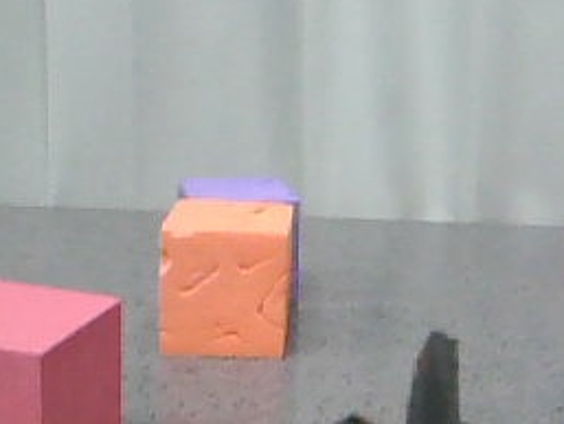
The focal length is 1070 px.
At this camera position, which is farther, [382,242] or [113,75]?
[113,75]

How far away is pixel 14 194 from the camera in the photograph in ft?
2.685

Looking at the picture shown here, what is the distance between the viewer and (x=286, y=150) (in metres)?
0.798

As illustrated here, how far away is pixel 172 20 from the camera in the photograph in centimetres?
78.4

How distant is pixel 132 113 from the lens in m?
0.800

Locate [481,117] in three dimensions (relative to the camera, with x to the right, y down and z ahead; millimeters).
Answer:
(145, -69, 777)

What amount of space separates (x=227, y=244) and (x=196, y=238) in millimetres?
14

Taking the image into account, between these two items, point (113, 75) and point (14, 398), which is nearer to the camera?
point (14, 398)

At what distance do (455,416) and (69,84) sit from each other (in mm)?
712

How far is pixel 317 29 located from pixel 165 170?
0.151 m

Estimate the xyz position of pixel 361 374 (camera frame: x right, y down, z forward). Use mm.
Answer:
(37, 76, 501)

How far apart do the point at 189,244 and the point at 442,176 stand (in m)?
0.327

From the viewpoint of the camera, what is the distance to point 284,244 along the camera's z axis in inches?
19.92

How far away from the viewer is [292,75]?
2.576 ft

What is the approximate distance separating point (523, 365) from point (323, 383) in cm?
10.1

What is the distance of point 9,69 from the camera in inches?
31.48

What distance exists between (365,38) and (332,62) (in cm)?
2.9

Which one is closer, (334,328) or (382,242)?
(334,328)

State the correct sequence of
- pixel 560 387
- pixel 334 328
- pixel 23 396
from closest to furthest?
pixel 23 396 < pixel 560 387 < pixel 334 328

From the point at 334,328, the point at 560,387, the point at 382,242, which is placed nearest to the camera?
the point at 560,387

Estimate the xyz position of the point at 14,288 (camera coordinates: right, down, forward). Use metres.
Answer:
(-0.100, 0.029, 0.423)

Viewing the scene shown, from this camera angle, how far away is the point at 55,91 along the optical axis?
0.800m

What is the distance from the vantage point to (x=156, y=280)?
0.642m
